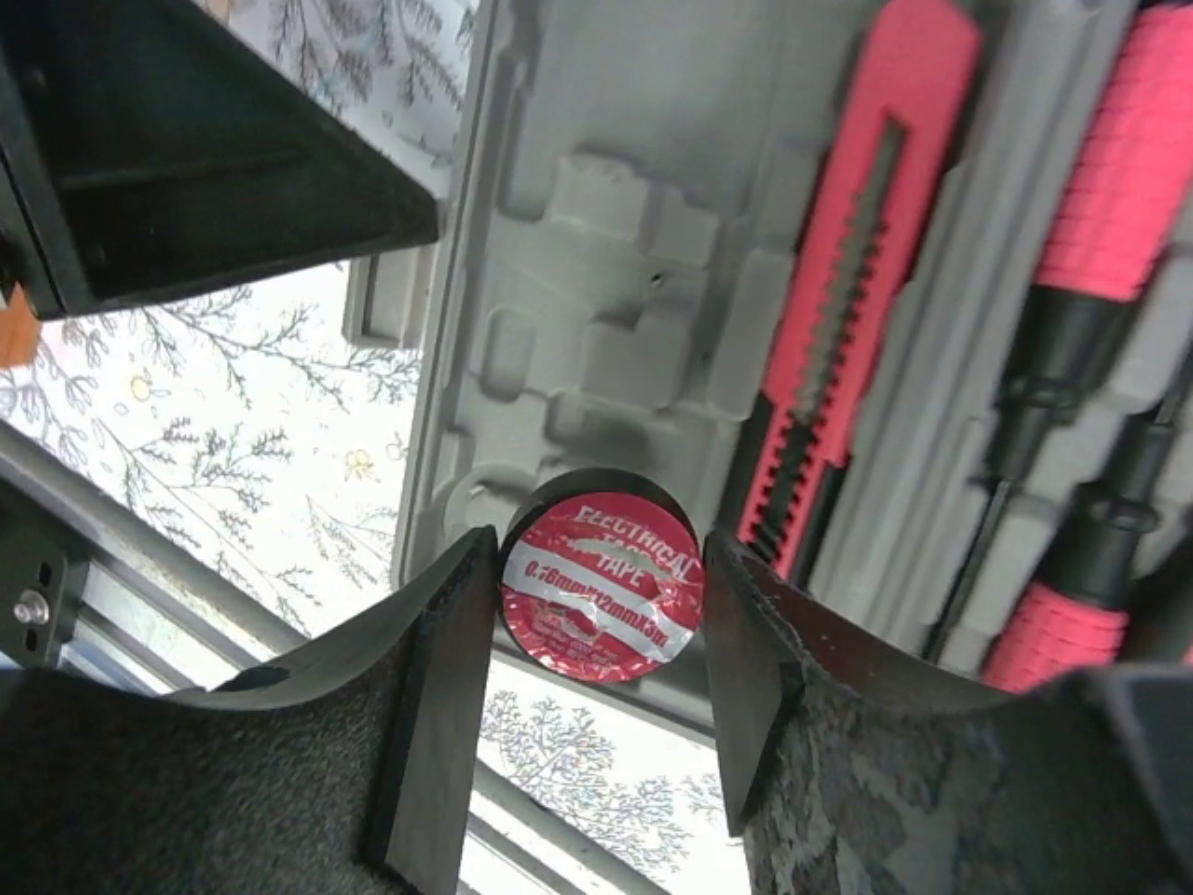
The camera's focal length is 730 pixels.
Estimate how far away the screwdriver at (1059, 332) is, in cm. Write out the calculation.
Real size ≈ 1.9 cm
Edge pixels: (1023, 318), (1113, 354)
Apparent size = √((1113 - 1023)² + (354 - 318)²) = 97 px
Depth = focal length · real size / apparent size = 730 · 1.9 / 97 = 14.3 cm
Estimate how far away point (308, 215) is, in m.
0.163
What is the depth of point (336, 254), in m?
0.169
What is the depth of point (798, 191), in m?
0.172
